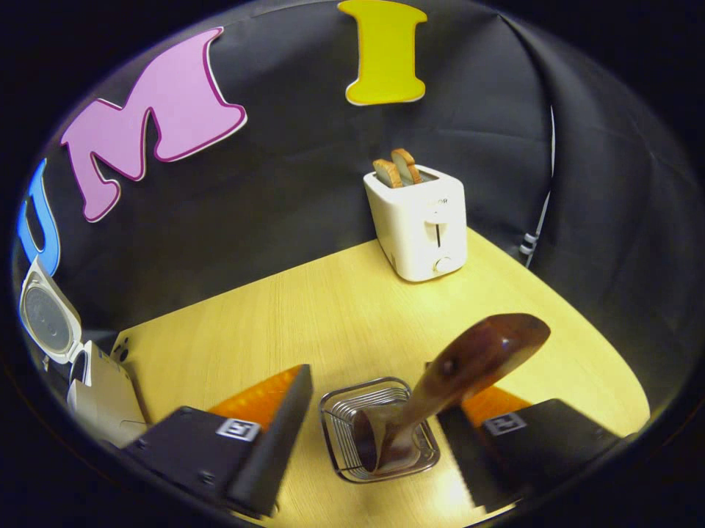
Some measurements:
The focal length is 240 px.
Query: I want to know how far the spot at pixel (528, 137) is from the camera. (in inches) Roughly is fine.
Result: The depth is 13 in.
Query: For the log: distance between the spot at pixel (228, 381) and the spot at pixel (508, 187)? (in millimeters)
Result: Approximately 702 mm.
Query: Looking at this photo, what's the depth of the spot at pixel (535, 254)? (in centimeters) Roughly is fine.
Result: It's about 50 cm away.
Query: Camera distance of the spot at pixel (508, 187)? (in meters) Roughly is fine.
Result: Maybe 0.43 m.
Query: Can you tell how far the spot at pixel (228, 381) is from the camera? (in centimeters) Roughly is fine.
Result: I'd say 29 cm.
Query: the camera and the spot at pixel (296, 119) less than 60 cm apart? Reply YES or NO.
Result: YES
